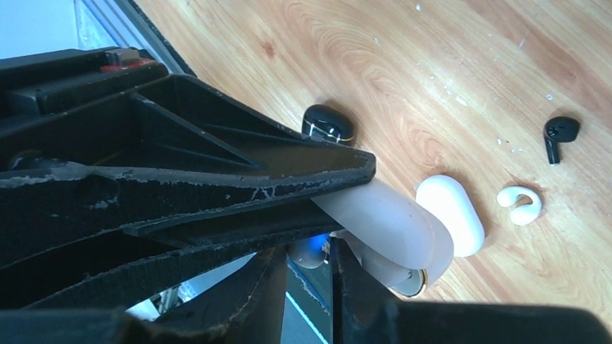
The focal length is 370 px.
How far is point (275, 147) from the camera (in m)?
0.123
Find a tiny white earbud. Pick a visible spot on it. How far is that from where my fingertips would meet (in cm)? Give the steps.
Where the fingertips would meet: at (303, 245), depth ≈ 14.9 cm
Tiny white earbud: at (525, 213), depth ≈ 24.5 cm
Ahead = object depth − fingertip depth = 24.5 − 14.9 = 9.6 cm
Right of the fingertips ≈ 14.6 cm
Down from the fingertips ≈ -0.9 cm
Straight-line distance = √(ahead² + right² + down²) = √(9.6² + 14.6² + (-0.9)²) = 17.5 cm
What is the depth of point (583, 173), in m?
0.222
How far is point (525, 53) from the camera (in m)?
0.217
